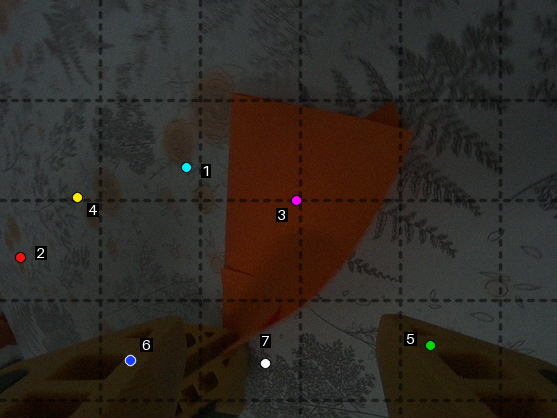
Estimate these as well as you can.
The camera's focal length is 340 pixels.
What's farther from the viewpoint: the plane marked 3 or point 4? point 4
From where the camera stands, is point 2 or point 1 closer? point 1
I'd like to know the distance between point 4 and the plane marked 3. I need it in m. 0.246 m
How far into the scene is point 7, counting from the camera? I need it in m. 0.223 m
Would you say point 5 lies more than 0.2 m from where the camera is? nope
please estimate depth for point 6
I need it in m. 0.069 m
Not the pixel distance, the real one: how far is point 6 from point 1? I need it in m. 0.163 m
